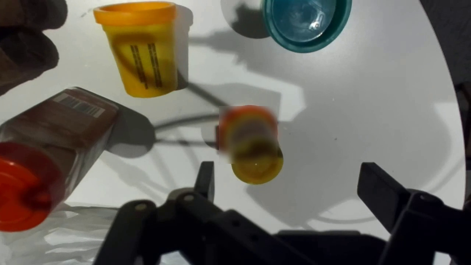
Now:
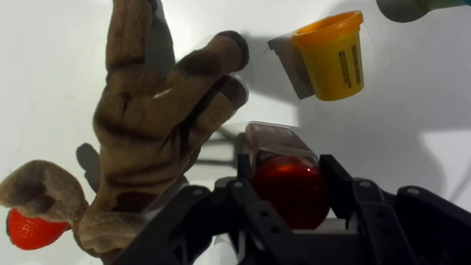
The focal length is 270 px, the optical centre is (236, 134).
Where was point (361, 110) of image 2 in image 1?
[186, 114]
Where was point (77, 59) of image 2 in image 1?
out of view
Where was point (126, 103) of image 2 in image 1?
out of view
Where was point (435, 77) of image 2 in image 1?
[266, 105]
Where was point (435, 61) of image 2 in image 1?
[268, 89]
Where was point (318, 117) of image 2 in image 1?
[138, 107]
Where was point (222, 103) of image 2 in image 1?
[0, 58]
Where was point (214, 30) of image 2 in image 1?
out of view
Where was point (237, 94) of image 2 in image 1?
[32, 54]
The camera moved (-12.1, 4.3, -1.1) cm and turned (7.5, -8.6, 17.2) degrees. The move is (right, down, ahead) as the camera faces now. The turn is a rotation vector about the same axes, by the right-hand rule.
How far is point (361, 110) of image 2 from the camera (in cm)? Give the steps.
In image 1: (186, 114)
Lens distortion: small
Corrected for the turn = (186, 114) rotated by (-7.5, 8.6, -17.2) degrees = (228, 158)
Disparity in x = 228 − 361 = -133 px
Pixels from centre = 228 − 236 = -8 px
Depth = (focal length × move right − pixels from centre × move ahead) / disparity = (270 × (-12.1) − (-8) × (-1.1)) / (-133) = (-3267 − 8.8) / (-133) = -3275.8 / (-133) = 24.6 cm
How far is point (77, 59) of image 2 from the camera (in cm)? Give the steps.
In image 1: out of view, so can't triangulate
Depth ≈ 22.5 cm
